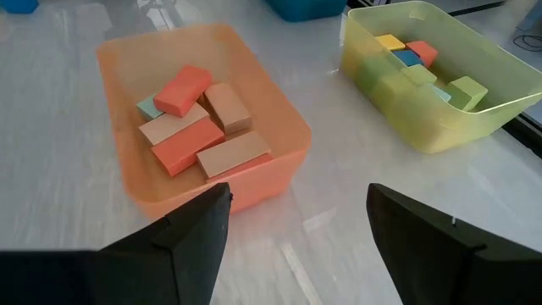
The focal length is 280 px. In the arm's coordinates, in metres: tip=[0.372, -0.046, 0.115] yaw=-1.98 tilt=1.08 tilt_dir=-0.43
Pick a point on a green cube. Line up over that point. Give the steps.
Green cube: at (467, 92)
Where the gripper would land: (279, 284)
Error right in the image ~ 0.208 m
Error up in the image ~ 0.186 m
Image right, in the arm's axes = (cos(yaw), sin(yaw)) = (cos(-1.98), sin(-1.98)) = (-0.398, -0.917)
Image up, in the arm's axes = (-sin(yaw), cos(yaw)) = (0.917, -0.398)
Move = error right * image right + error up * image up = 0.208 * (-0.398, -0.917) + 0.186 * (0.917, -0.398) = (0.088, -0.265) m
Goal = tip + move = (0.372, -0.046) + (0.088, -0.265) = (0.460, -0.311) m
Length of the move = sqrt(0.088**2 + (-0.265)**2) = 0.279 m
Lined up to begin with (within 0.02 m)? 0.279 >= 0.02, so no
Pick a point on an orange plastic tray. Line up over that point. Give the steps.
Orange plastic tray: at (141, 60)
Where the gripper would land: (279, 284)
Error right in the image ~ -0.134 m
Error up in the image ~ 0.186 m
Image right, in the arm's axes = (cos(yaw), sin(yaw)) = (cos(-1.98), sin(-1.98)) = (-0.398, -0.917)
Image up, in the arm's axes = (-sin(yaw), cos(yaw)) = (0.917, -0.398)
Move = error right * image right + error up * image up = -0.134 * (-0.398, -0.917) + 0.186 * (0.917, -0.398) = (0.224, 0.049) m
Goal = tip + move = (0.372, -0.046) + (0.224, 0.049) = (0.596, 0.003) m
Length of the move = sqrt(0.224**2 + 0.049**2) = 0.229 m
Lined up to begin with (within 0.02 m)? 0.229 >= 0.02, so no
